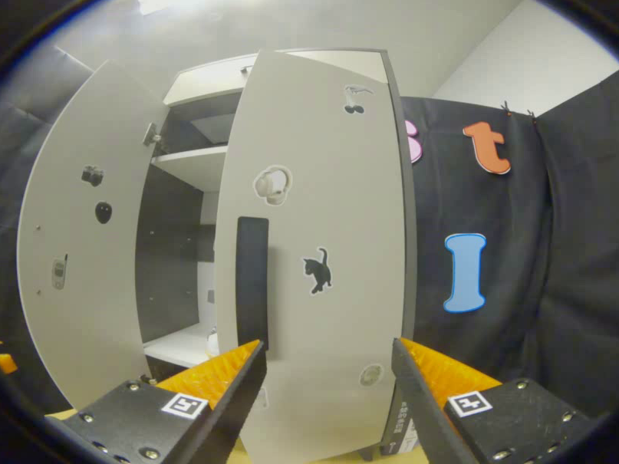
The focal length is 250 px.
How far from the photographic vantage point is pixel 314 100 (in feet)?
1.049

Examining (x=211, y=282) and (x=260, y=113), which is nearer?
(x=260, y=113)

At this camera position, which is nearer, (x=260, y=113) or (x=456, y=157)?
(x=260, y=113)

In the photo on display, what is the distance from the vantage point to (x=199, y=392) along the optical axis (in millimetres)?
77

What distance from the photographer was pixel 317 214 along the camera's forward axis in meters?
0.298

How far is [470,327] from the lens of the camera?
2.307 feet

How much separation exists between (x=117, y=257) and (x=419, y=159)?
0.973 meters

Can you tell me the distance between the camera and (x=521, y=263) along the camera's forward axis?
67.3cm

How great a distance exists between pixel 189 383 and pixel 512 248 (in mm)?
1020

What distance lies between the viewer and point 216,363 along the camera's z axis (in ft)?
0.352

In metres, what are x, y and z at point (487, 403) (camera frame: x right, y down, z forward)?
(0.062, 0.069, 0.049)

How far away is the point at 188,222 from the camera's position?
0.641 metres

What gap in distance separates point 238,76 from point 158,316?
678 mm

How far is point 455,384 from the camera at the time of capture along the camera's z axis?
73 millimetres

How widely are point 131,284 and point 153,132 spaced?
1.189 feet

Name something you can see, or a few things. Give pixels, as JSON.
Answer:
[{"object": "plain white ceiling", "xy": [297, 22]}]

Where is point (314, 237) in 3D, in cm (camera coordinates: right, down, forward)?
(0.5, 0.7, 29.2)

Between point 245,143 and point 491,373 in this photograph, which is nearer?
point 245,143
